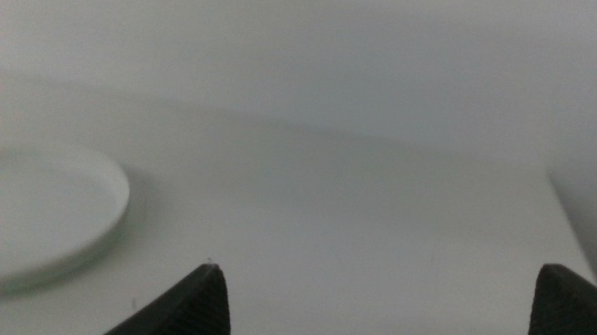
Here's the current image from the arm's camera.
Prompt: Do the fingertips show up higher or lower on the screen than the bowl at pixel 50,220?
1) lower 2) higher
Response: 1)

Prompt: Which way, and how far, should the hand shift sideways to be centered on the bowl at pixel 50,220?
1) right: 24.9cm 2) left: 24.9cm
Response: 2)

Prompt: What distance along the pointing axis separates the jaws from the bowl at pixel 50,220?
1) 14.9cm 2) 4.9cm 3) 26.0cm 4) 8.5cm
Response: 3)

